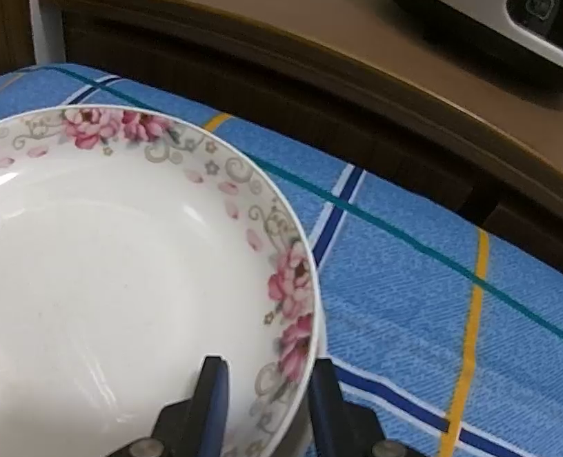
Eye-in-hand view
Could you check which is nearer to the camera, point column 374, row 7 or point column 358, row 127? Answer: point column 358, row 127
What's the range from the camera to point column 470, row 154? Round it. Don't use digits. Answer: twenty-three centimetres
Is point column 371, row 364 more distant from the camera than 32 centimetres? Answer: no
